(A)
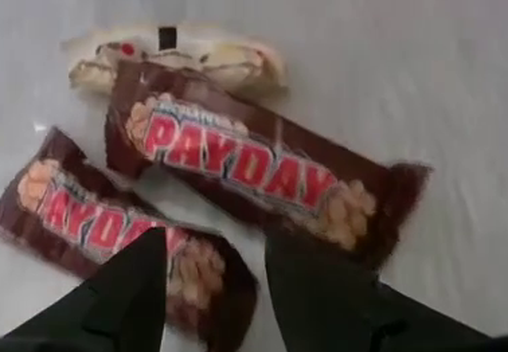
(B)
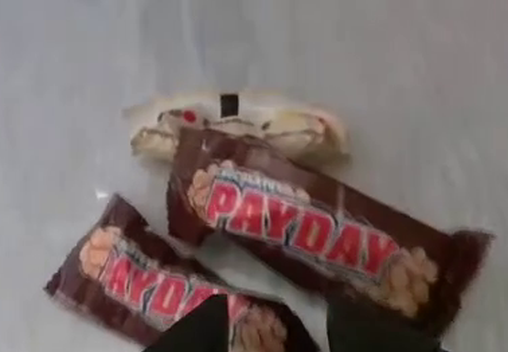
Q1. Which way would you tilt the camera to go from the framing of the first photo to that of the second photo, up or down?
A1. up

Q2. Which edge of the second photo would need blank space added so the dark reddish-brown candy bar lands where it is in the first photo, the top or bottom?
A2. bottom

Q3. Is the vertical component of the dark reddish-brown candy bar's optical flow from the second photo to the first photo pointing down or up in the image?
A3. up

